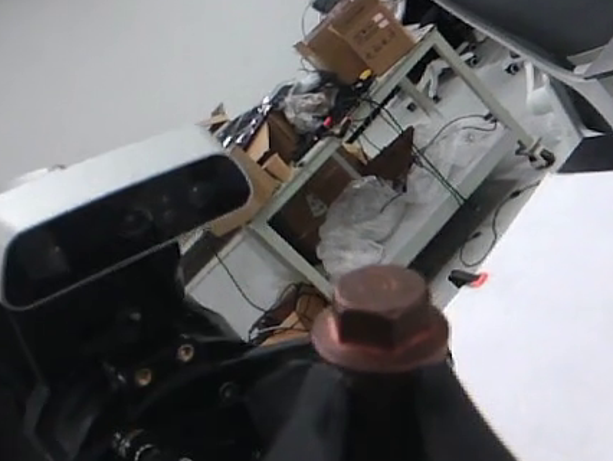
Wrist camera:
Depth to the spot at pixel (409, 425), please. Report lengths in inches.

I'd say 3.8 in.

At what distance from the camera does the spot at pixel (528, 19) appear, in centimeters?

132.8 cm from the camera.

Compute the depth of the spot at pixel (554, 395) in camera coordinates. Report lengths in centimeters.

55.2 cm or so.

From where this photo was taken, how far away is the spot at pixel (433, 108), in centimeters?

314.6 cm, roughly.

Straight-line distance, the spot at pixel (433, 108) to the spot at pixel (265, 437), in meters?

Roughly 3.068 m in a straight line.

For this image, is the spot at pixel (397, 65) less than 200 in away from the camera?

Yep

